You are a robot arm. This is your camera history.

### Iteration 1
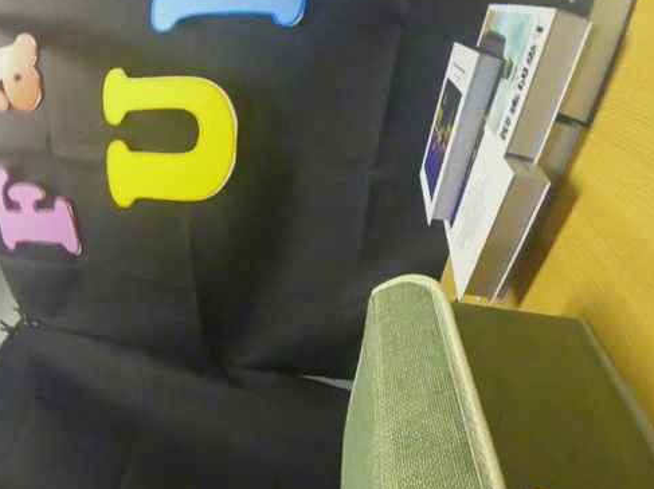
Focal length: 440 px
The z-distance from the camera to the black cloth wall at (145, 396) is 95.4 cm.
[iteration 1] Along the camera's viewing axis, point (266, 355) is 113.2 cm out.
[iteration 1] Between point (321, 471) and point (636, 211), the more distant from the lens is point (321, 471).

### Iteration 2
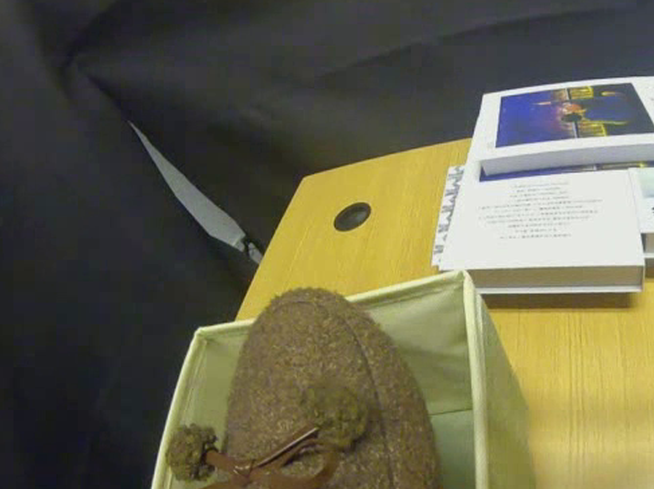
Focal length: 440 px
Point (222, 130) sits 80.0 cm from the camera.
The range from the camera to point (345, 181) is 70.3 cm.
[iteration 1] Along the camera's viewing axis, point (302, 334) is 106.6 cm out.
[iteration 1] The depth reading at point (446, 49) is 65.9 cm.
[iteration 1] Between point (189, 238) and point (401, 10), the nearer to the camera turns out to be point (401, 10).
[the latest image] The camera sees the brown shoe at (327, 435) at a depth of 11.6 cm.
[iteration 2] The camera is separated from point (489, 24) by 51.9 cm.
